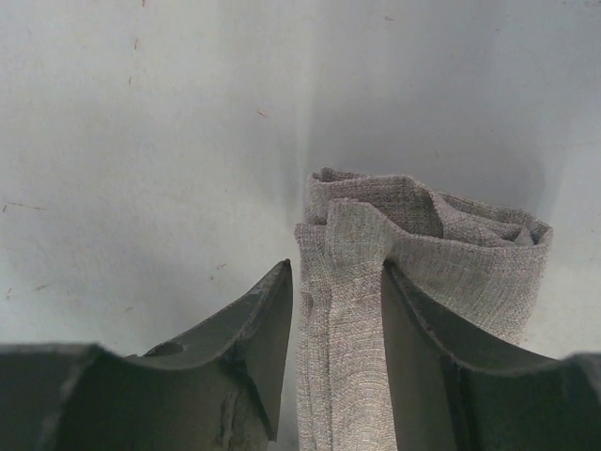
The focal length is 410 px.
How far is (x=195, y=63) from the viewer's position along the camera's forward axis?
155 millimetres

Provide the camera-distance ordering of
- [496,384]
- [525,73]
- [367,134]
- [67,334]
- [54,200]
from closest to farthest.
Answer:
[496,384]
[525,73]
[367,134]
[54,200]
[67,334]

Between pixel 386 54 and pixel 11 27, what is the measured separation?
0.159 meters

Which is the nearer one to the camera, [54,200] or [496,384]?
[496,384]

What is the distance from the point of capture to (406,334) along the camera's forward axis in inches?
3.72

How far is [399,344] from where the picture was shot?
10.5 cm

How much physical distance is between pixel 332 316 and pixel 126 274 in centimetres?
11.7

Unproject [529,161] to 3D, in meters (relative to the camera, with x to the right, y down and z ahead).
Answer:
(0.074, -0.021, 0.125)

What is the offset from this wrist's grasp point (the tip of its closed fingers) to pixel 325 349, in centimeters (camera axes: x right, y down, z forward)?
(-0.3, 3.2, 1.2)

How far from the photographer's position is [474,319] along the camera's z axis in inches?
5.36

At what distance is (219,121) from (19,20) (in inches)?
3.79

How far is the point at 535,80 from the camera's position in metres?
0.116

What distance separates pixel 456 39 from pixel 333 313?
103mm

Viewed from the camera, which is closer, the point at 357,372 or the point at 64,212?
the point at 357,372

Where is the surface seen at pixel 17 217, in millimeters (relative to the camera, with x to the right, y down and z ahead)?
(-148, -4, 227)

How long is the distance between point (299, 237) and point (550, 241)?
8.7 cm

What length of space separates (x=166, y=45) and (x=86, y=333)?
0.564ft

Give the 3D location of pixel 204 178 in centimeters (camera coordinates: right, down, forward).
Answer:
(-4.0, -2.0, 17.4)

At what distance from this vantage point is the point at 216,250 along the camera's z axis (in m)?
0.186

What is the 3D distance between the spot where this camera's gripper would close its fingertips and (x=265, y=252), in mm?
40

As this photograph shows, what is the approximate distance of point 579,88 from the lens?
112mm

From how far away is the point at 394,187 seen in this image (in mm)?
137

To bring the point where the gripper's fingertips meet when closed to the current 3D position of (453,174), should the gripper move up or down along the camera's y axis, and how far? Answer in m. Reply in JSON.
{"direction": "up", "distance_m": 0.035}

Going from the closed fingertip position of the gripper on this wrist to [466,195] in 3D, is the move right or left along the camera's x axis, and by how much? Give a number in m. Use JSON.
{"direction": "right", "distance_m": 0.044}

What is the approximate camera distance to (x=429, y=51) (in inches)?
4.88

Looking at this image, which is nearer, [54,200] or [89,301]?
[54,200]

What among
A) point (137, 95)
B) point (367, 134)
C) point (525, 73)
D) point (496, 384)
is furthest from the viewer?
point (137, 95)
